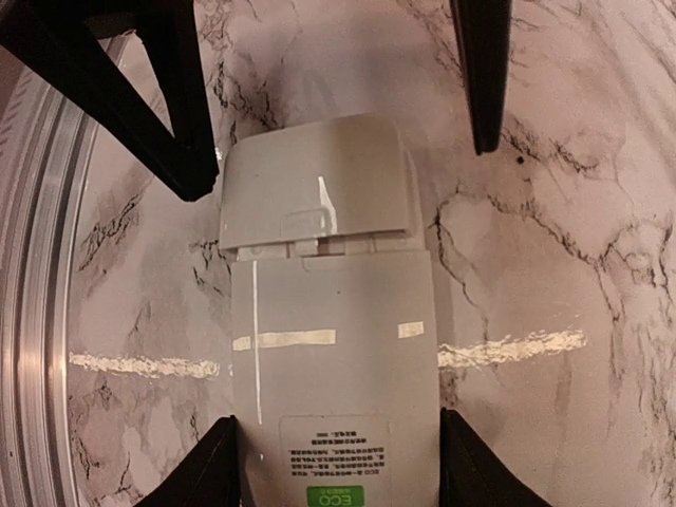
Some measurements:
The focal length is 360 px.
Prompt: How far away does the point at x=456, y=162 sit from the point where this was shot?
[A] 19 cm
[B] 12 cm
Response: [B] 12 cm

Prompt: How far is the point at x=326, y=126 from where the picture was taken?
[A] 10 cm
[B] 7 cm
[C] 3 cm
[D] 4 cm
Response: [A] 10 cm

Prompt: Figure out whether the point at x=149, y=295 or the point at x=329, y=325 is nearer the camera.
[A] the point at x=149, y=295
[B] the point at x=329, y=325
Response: [B] the point at x=329, y=325

